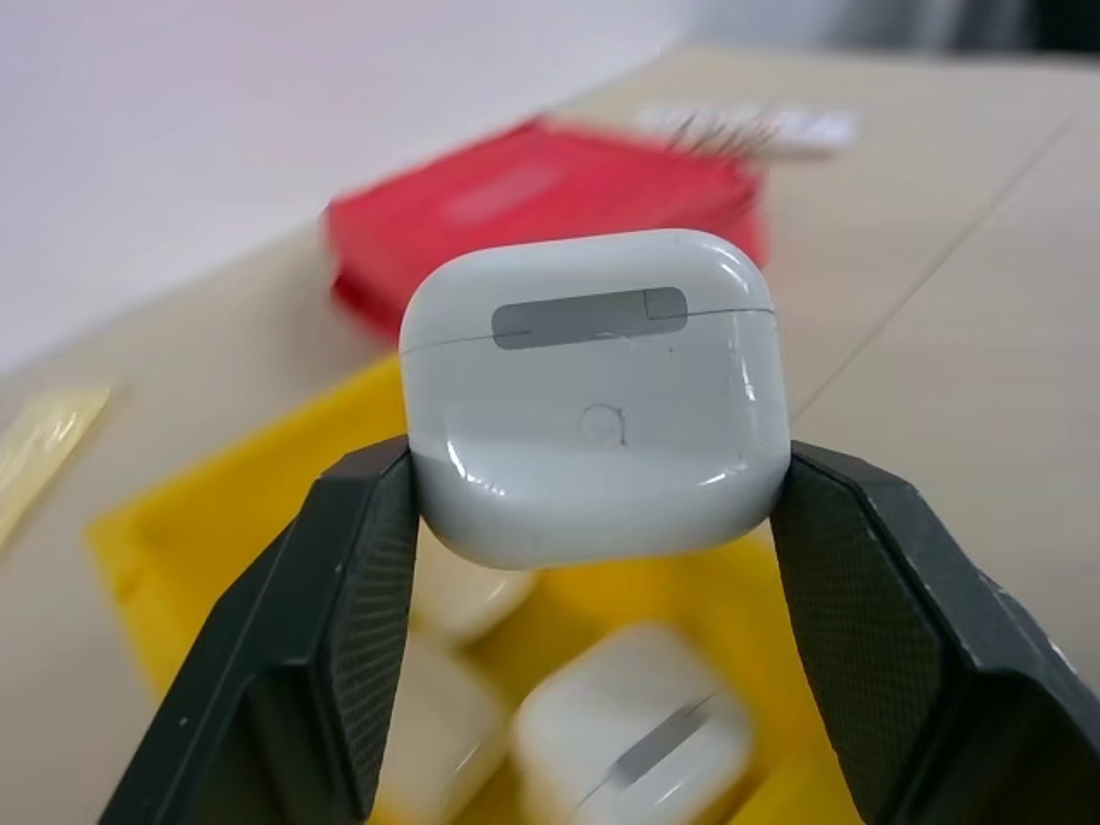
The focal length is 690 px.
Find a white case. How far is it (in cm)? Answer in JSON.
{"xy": [593, 378], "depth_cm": 9.1}
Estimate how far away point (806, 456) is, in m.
0.091
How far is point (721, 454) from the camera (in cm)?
8.9
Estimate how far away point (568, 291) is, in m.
0.092
